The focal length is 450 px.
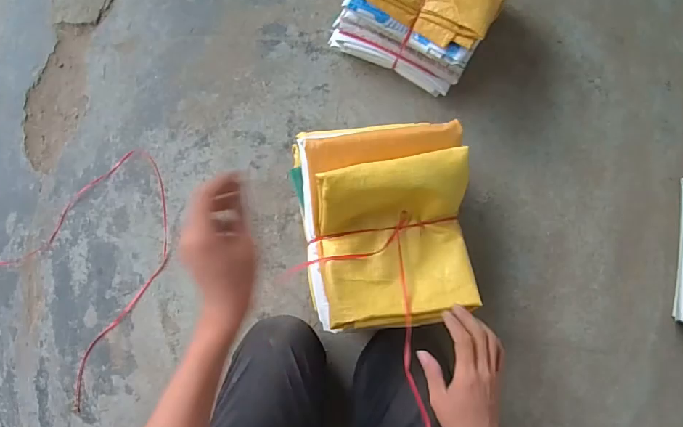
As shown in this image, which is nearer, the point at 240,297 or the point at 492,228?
the point at 240,297

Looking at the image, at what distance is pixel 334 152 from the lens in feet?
1.812

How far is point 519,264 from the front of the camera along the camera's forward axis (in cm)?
76.1

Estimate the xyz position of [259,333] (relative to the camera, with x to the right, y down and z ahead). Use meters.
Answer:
(-0.123, 0.178, 0.640)

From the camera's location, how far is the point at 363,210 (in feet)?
1.845

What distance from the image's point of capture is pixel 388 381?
24.09 inches

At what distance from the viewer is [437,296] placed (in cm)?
56.7

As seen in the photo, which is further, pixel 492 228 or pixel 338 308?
pixel 492 228

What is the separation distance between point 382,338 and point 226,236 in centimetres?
36.4

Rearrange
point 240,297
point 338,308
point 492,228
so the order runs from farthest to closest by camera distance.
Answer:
point 492,228
point 338,308
point 240,297

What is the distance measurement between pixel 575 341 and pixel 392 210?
0.479m

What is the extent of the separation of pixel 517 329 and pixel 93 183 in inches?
33.65

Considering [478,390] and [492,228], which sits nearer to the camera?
[478,390]

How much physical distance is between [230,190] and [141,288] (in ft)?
1.477

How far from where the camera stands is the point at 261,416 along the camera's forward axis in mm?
524

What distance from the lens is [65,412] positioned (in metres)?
0.731

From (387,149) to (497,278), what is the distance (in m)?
0.357

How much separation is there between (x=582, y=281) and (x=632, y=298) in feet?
0.454

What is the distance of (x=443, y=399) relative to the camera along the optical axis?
48.5 cm

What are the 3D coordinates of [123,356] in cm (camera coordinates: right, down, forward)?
(-41.5, 25.6, 74.1)

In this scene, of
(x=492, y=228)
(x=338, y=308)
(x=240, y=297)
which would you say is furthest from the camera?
(x=492, y=228)

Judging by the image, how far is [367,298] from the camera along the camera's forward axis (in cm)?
56.4

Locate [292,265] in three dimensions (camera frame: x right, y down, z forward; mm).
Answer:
(-83, 88, 756)
